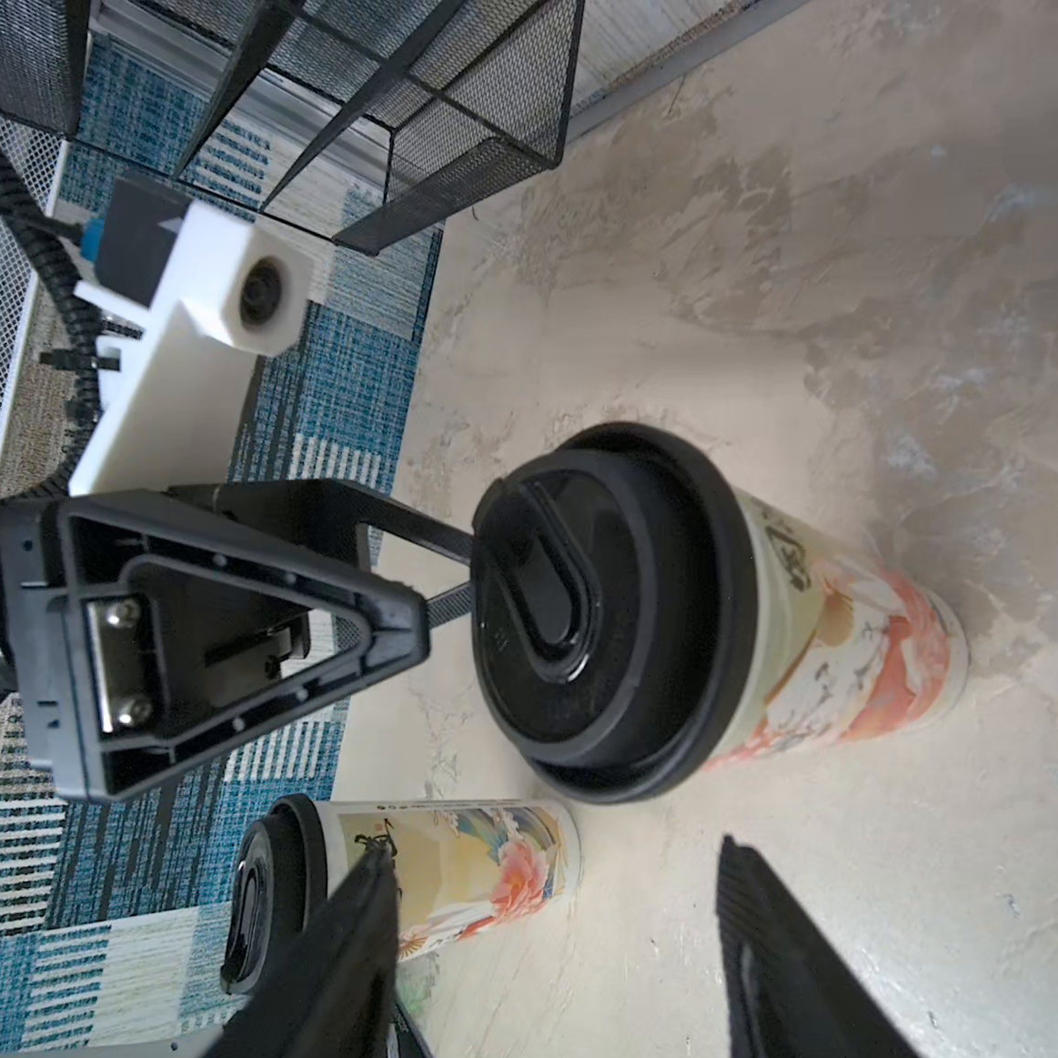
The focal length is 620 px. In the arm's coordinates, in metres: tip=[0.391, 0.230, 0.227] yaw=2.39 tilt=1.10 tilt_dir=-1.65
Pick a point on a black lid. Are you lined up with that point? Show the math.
Black lid: at (609, 593)
Going straight down, the gripper lands at: (1021, 814)
Offset right in the image ≈ -0.017 m
Offset up in the image ≈ 0.052 m
Image right, in the arm's axes = (cos(yaw), sin(yaw)) = (cos(2.39), sin(2.39)) = (-0.731, 0.683)
Image up, in the arm's axes = (-sin(yaw), cos(yaw)) = (-0.683, -0.731)
Move = offset right × image right + offset up × image up = -0.017 × (-0.731, 0.683) + 0.052 × (-0.683, -0.731) = (-0.023, -0.050) m
New position = tip + move = (0.391, 0.230) + (-0.023, -0.050) = (0.368, 0.180) m
Distance to move = √((-0.023)² + (-0.050)²) = 0.055 m
Lined up (within 0.02 m)? 0.055 ≥ 0.02, so no
